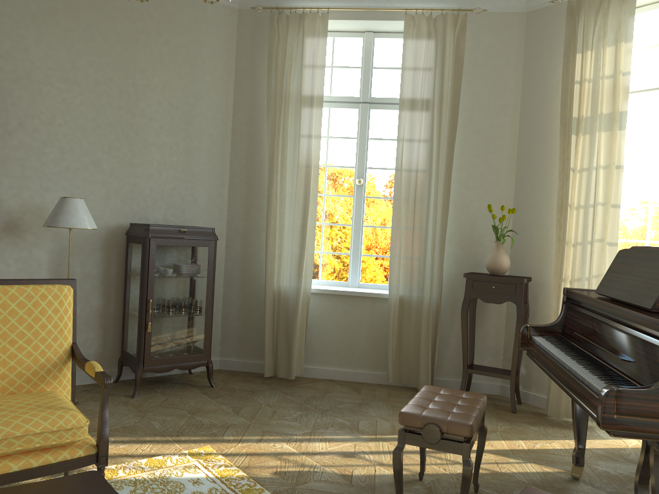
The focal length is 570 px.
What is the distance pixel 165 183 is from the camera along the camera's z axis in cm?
516

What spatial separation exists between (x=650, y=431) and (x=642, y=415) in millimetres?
63

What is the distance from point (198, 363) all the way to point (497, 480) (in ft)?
8.57

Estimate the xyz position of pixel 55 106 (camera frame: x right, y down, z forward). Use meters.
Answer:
(-2.19, -1.12, 4.56)

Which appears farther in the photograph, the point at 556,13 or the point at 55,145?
the point at 556,13

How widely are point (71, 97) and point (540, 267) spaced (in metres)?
4.18

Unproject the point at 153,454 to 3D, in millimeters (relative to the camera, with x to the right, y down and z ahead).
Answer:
(-1070, 1261, 3468)

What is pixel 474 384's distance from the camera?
5.27 m

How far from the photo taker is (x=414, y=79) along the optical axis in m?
5.12

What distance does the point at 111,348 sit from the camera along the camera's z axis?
16.2ft

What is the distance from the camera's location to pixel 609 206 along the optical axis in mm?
4398

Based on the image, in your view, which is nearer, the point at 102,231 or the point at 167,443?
the point at 167,443

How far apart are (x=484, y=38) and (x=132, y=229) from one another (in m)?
3.56

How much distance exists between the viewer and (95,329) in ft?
15.9

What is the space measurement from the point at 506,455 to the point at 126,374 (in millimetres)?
3221

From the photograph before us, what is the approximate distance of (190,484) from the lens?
309 centimetres

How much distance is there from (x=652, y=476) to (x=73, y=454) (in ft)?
8.79

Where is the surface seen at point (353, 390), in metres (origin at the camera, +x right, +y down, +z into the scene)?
(0.22, 1.29, 5.11)

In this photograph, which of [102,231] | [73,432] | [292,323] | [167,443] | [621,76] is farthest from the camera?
[292,323]

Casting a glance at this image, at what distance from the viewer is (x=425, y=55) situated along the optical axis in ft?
16.9

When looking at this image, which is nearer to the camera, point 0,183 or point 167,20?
point 0,183

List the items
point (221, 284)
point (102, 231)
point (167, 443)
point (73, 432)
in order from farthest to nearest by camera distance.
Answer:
point (221, 284)
point (102, 231)
point (167, 443)
point (73, 432)

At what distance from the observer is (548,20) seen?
4981mm
